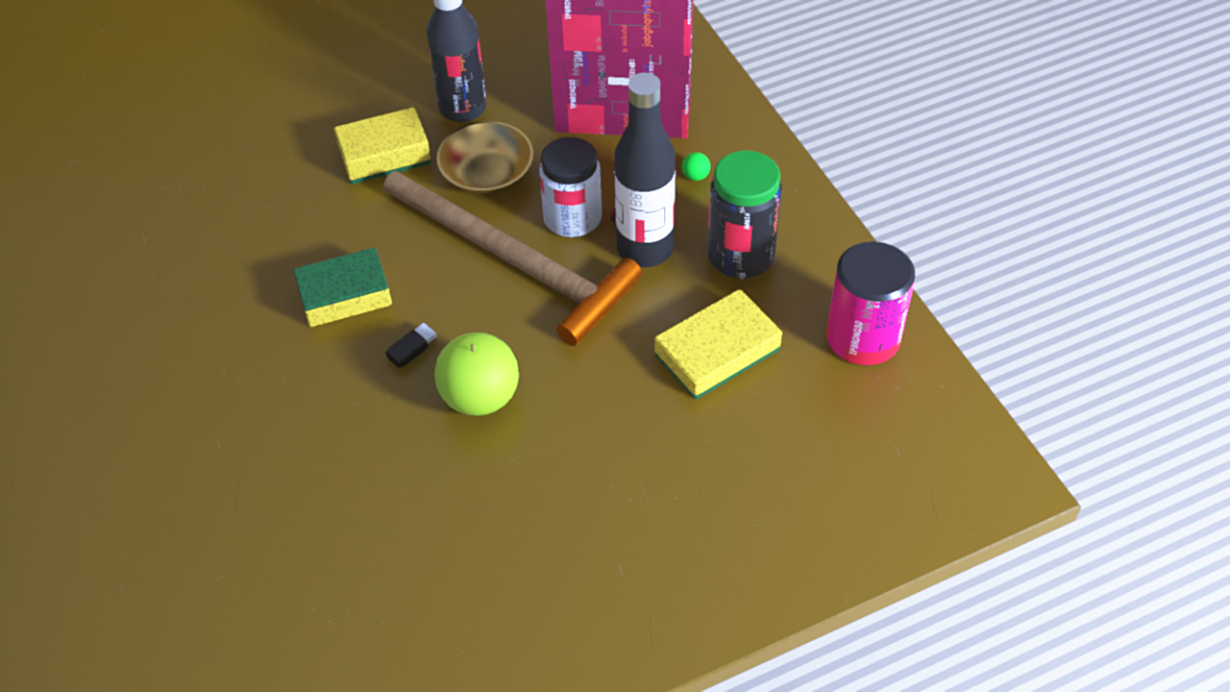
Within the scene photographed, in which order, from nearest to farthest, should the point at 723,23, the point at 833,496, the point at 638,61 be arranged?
the point at 833,496, the point at 638,61, the point at 723,23

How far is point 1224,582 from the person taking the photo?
2.163 m

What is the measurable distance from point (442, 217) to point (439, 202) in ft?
0.059

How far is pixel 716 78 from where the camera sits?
170.9cm

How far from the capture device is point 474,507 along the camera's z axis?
1366mm

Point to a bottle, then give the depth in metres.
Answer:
(645,178), 1.431 metres

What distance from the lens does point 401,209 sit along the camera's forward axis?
1.595 metres

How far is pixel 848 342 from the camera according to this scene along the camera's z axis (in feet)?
4.697

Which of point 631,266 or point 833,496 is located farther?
point 631,266

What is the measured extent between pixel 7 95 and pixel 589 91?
69.2 centimetres

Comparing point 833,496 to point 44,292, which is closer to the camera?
point 833,496

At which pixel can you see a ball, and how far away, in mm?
(696, 166), 1588 mm

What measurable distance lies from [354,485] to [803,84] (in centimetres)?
168.4

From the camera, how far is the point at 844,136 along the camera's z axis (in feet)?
8.960

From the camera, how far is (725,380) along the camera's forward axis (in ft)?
4.736

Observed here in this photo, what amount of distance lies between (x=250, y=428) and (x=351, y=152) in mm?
346

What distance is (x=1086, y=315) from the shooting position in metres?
2.467

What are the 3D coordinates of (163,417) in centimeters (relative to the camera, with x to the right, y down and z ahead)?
(-44.2, 7.0, 143.5)

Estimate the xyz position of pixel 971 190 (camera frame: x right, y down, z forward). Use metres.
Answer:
(0.642, -0.280, 2.643)
